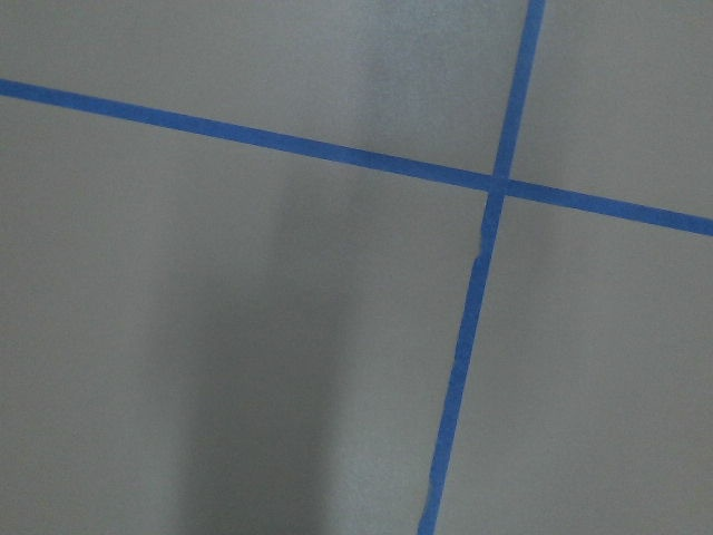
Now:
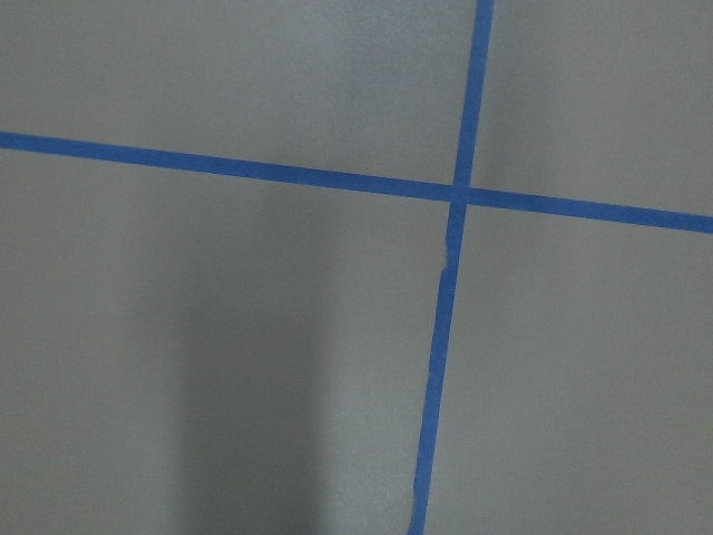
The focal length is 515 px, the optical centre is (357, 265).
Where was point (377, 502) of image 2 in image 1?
[391, 491]
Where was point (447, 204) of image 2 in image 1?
[485, 194]
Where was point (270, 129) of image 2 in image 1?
[314, 106]
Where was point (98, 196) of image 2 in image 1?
[137, 157]
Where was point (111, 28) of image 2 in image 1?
out of view
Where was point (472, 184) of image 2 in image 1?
[512, 175]
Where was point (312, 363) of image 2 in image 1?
[337, 343]
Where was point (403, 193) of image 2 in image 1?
[442, 179]
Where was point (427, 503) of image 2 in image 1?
[442, 497]
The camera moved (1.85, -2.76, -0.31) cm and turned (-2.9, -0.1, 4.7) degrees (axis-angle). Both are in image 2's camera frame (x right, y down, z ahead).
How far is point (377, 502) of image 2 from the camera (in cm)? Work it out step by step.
Same point in image 1: (391, 491)
Lens distortion: small
Corrected for the turn = (391, 491) rotated by (2.9, 0.1, -4.7) degrees = (408, 457)
Shift in y = 457 - 502 = -45 px
Pixels from centre = 457 - 265 = 192 px
Depth = (focal length * move down - pixels from centre * move ahead) / shift = (515 * (-2.76) - 192 * (-0.31)) / (-45) = (-1421.4 - (-59.52)) / (-45) = -1361.88 / (-45) = 30.3 cm
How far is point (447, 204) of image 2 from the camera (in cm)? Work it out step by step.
Same point in image 1: (485, 194)
Lens distortion: small
Corrected for the turn = (485, 194) rotated by (2.9, 0.1, -4.7) degrees = (480, 157)
Shift in y = 157 - 204 = -47 px
Pixels from centre = 157 - 265 = -108 px
Depth = (focal length * move down - pixels from centre * move ahead) / shift = (515 * (-2.76) - (-108) * (-0.31)) / (-47) = (-1421.4 - 33.48) / (-47) = -1454.88 / (-47) = 31.0 cm
